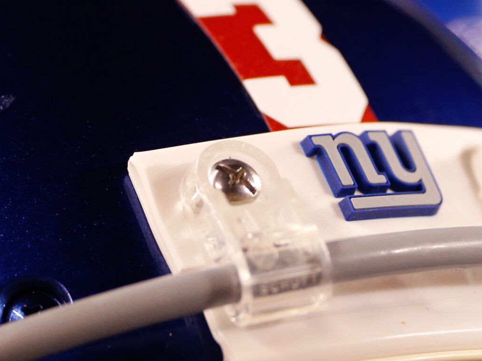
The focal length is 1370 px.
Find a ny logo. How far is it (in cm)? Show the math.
Pixel: (376, 173)
Endpoints: (302, 144), (442, 198)
Apparent size = sqrt((442 - 302)^2 + (198 - 144)^2) = 150 px
Actual size: about 3.5 cm
Distance = focal length * actual size / apparent size = 1370 * 3.5 / 150 = 32.0 cm
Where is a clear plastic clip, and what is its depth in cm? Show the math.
Pixel: (257, 233)
Endpoints: (209, 147), (303, 311)
Apparent size = sqrt((303 - 209)^2 + (311 - 147)^2) = 189 px
Actual size: about 4.0 cm
Distance = focal length * actual size / apparent size = 1370 * 4.0 / 189 = 29.0 cm
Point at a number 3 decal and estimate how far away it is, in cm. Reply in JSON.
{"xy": [277, 48], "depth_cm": 35.0}
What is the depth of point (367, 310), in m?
0.302
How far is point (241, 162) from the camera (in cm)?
30.3
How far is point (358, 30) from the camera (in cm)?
37.3
